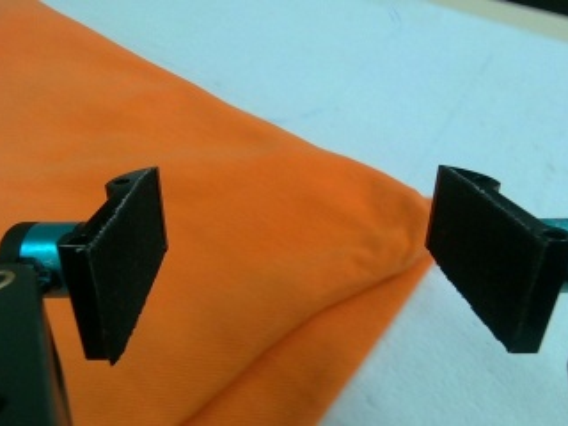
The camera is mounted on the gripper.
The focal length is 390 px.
Can you tell me whether the spot at pixel (293, 176) or the spot at pixel (149, 267) is closer to the camera?
Comparing the spot at pixel (293, 176) with the spot at pixel (149, 267), the nearer to the camera is the spot at pixel (149, 267).

Work out whether the spot at pixel (240, 235) or the spot at pixel (394, 86) is the more distant one.
Comparing the spot at pixel (394, 86) and the spot at pixel (240, 235), the more distant object is the spot at pixel (394, 86).

How far from the camera would you say the spot at pixel (167, 311) is?
The distance between the lens and the spot at pixel (167, 311) is 16.9 centimeters.

The spot at pixel (98, 261) is it farther from camera than the spot at pixel (426, 323)?
nope

distance from the spot at pixel (98, 261) to the spot at pixel (167, 311)?
The distance of the spot at pixel (98, 261) from the spot at pixel (167, 311) is about 10.3 centimeters.

